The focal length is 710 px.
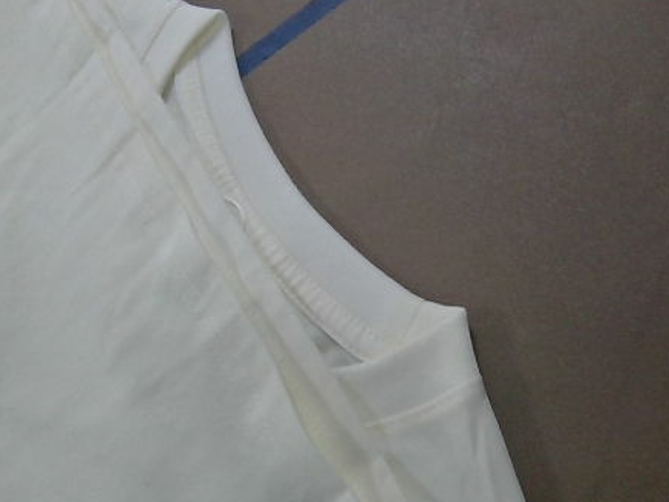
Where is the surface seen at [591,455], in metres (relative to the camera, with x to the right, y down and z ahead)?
(0.074, 0.059, 0.202)

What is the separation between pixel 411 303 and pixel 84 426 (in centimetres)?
12.9

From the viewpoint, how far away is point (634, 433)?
7.90 inches

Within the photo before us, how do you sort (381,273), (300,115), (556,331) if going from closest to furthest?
(556,331) → (381,273) → (300,115)

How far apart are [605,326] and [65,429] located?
0.19 metres

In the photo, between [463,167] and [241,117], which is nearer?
[463,167]

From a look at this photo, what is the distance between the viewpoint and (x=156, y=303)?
0.27m

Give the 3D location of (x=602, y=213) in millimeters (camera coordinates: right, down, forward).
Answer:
(85, -12, 224)

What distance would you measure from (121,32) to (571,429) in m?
0.25

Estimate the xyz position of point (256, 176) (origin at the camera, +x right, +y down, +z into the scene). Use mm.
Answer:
(-30, -28, 271)

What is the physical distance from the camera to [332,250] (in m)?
0.25

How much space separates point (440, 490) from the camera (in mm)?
210

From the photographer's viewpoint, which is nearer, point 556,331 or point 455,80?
point 556,331

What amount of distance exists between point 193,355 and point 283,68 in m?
0.12

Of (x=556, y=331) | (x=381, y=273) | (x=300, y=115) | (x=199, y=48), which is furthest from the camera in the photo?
(x=199, y=48)

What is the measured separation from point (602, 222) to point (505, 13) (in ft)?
0.29

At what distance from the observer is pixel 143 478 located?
0.803 ft

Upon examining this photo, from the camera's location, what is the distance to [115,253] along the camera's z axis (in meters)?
0.28

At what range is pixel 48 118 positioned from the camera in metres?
0.32

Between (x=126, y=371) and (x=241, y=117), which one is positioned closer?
(x=126, y=371)

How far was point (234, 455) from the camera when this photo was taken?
23.5 cm

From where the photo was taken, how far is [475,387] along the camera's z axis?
21.6 centimetres

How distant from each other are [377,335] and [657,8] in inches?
5.68
